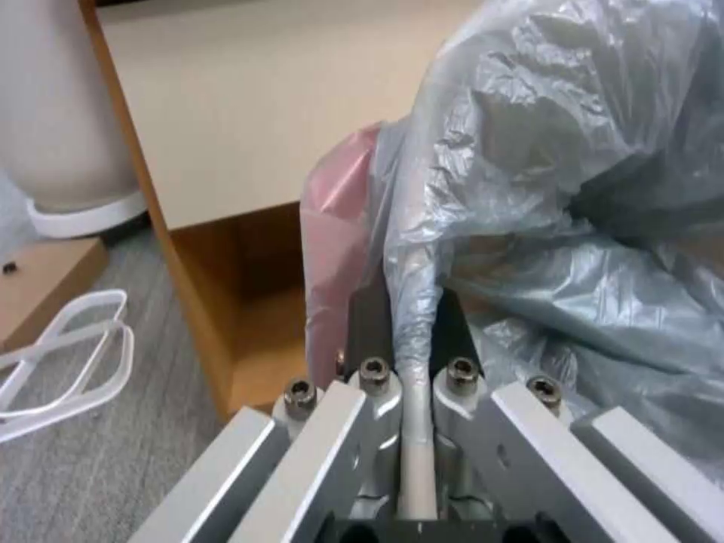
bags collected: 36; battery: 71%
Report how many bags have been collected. 36 bags
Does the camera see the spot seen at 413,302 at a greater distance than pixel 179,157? No
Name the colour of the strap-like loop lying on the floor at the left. White
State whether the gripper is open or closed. Closed, or nearly so
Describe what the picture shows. A robot gripper is in front of crumpled translucent grey plastic, with a wooden cabinet with a cream front, a brown box and a white loop on a grey floor to the left.
